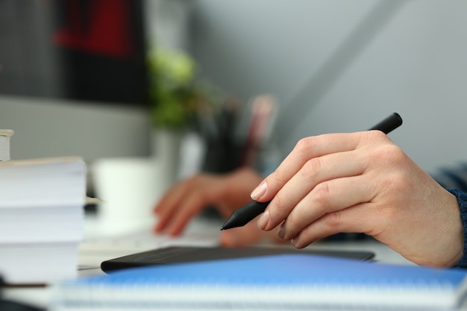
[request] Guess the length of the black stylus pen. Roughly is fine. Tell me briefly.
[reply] Around 15 cm long.
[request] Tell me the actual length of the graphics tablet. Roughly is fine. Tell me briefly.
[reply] 19 cm, roughly.
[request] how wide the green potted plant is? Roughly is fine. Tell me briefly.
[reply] Around 9 cm across.
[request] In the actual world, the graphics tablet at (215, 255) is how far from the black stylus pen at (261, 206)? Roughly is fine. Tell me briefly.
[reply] That's roughly 5 cm.
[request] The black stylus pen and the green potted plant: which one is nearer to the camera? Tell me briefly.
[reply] Should be the black stylus pen.
